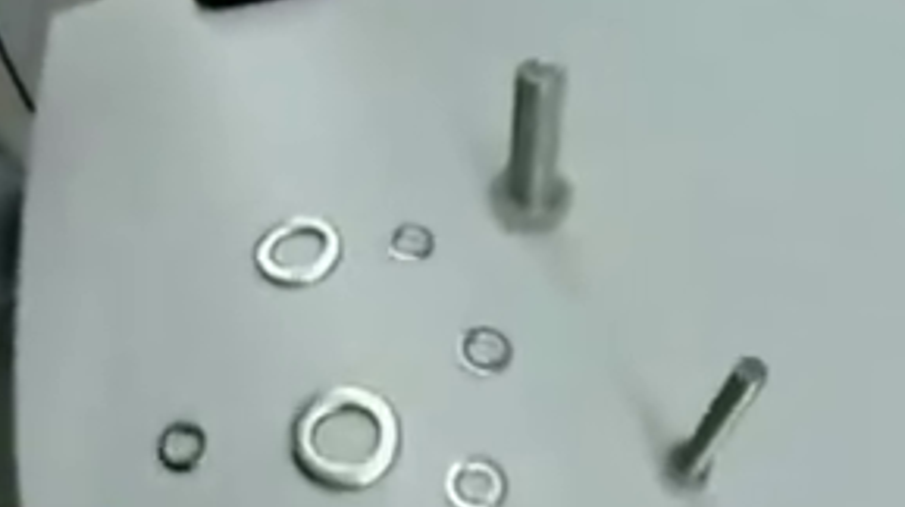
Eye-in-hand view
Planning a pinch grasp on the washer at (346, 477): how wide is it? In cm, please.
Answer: 3.4 centimetres, roughly.
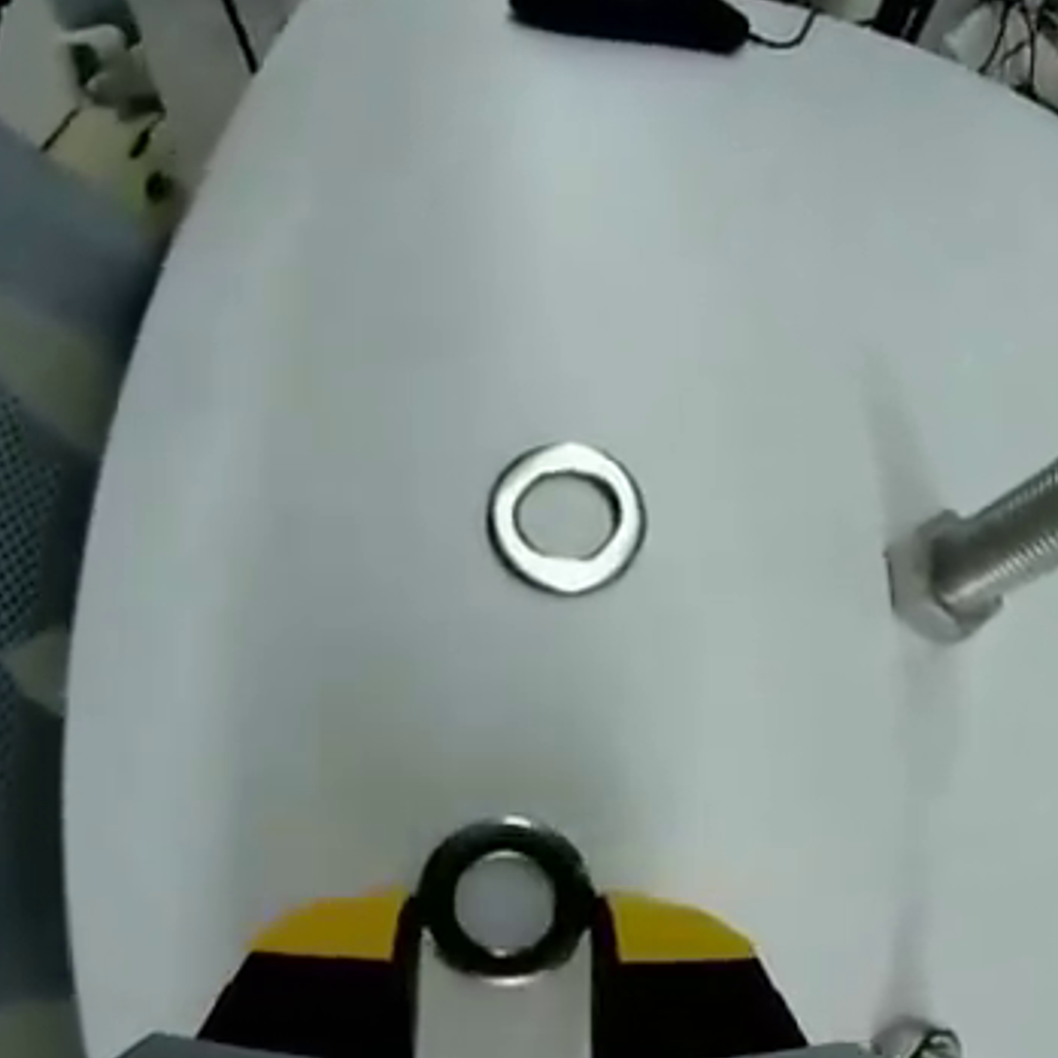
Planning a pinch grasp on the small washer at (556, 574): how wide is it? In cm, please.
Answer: 3.5 centimetres, roughly.
